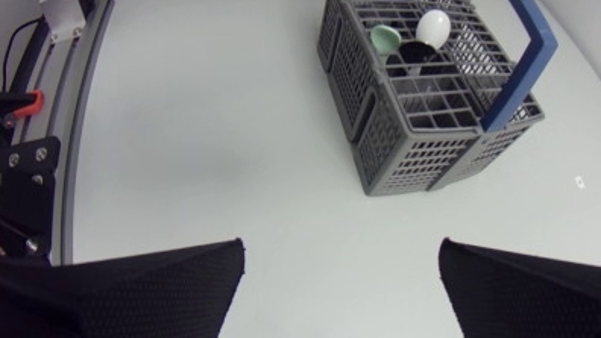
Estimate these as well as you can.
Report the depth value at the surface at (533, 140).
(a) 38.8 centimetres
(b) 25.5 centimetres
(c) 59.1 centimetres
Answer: a
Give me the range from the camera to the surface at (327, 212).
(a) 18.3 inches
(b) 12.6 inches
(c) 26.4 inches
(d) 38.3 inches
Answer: b
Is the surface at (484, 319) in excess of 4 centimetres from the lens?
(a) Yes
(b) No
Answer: a
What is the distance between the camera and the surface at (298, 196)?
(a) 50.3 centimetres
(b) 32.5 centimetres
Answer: b
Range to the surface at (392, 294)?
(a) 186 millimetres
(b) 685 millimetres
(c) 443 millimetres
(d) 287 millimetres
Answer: d
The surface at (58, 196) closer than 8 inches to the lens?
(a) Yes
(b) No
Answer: b
